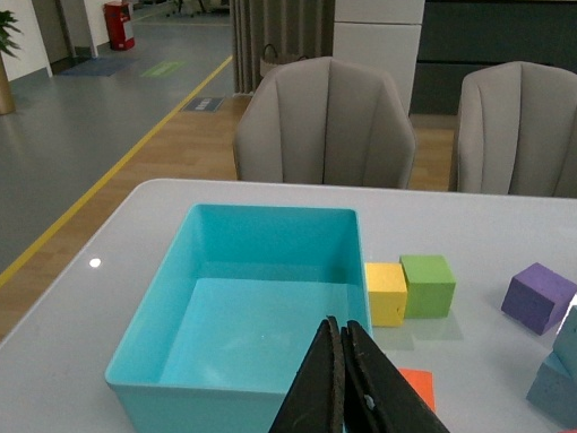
From pixel (514,145) to the turquoise bin @ (161,337) it is 88.5 centimeters.
Looking through the camera, the turquoise bin @ (161,337) is about 51.3 centimeters away.
From where the picture was taken, pixel (514,145) is about 102.2 centimeters away.
Pixel (552,79) is at a depth of 99.7 centimeters.
Of pixel (528,161) and pixel (309,318), the one with the larger depth is pixel (528,161).
Going straight from pixel (333,361) to pixel (528,161) covers 110.0 centimeters.
The photo places pixel (473,391) at a depth of 49.1 centimeters.
The range from the camera to pixel (333,361) is 8.1 centimeters.
